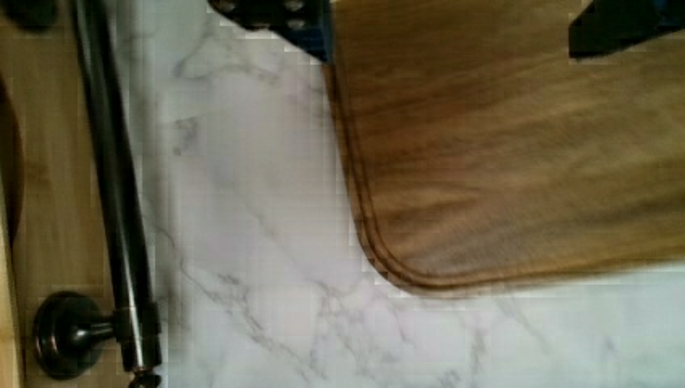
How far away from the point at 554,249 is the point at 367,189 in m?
0.131

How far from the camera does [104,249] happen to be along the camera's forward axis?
35.0 cm

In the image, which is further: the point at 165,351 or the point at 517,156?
the point at 165,351

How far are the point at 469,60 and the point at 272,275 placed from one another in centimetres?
21.0

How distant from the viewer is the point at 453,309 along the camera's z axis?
348mm

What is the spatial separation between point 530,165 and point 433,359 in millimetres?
149

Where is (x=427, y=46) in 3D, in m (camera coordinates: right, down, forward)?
(0.055, -0.102, 0.356)

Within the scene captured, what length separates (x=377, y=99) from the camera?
35.7cm

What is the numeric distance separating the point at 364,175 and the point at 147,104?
0.186 metres

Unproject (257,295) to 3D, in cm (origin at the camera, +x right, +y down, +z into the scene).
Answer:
(-6.8, 7.9, 37.0)

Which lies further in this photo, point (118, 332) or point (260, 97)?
point (260, 97)

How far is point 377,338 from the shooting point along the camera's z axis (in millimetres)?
354

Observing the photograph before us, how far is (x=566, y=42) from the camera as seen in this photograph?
34.1 cm

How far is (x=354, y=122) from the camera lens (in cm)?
35.9

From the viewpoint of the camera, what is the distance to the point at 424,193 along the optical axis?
1.133 ft

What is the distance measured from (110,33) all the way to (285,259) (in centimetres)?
19.2

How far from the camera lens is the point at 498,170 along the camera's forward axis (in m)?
0.339

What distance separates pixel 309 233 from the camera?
0.369 metres

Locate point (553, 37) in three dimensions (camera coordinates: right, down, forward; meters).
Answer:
(0.139, -0.103, 0.343)

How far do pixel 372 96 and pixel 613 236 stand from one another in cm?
18.7

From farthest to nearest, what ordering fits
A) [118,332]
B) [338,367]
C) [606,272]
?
[338,367], [606,272], [118,332]

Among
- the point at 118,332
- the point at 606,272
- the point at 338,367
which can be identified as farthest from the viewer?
the point at 338,367
